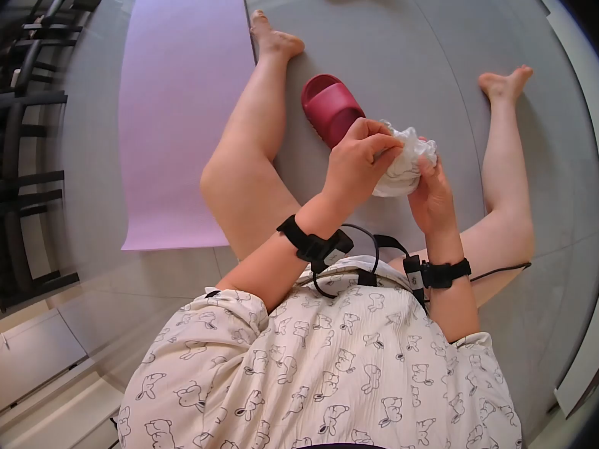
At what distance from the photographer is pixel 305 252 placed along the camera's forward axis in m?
0.293

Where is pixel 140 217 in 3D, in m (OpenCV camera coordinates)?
(-0.526, -0.028, 0.649)

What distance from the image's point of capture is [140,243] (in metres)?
0.663

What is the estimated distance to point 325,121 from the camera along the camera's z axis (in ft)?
1.452

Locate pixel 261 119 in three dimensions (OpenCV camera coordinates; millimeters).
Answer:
(-71, -203, 416)

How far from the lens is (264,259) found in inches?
11.72

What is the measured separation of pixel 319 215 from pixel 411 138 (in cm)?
17.0

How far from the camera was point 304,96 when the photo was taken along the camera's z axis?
484mm

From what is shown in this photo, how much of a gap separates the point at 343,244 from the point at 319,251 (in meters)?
0.043

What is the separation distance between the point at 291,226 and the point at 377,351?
18.0 cm

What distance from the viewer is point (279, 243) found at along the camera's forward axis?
29.8 cm

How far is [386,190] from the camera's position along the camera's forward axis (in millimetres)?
334

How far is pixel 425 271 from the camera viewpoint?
1.081ft

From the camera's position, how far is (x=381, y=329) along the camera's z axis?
22.4cm

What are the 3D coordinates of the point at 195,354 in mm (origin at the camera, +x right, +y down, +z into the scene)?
(-88, 111, 164)

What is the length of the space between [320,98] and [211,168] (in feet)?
0.847

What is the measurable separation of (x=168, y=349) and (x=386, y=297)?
25.6 centimetres
